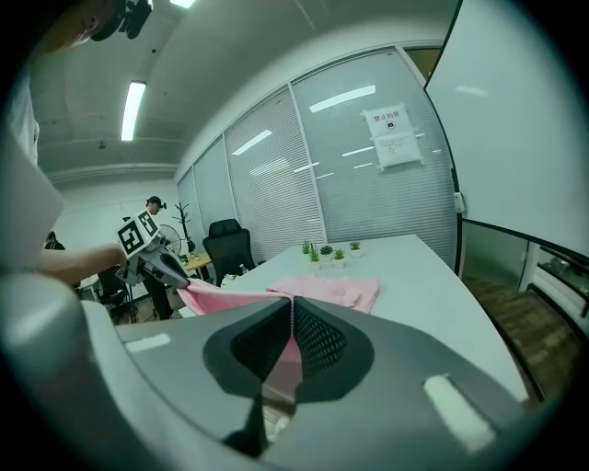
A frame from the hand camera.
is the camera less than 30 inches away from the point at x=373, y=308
Yes
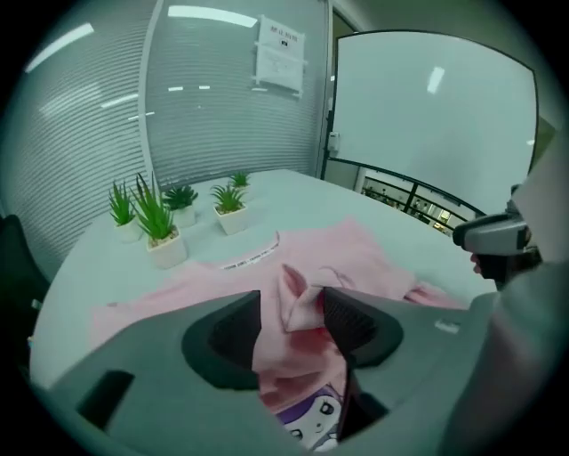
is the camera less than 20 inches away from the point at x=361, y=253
Yes
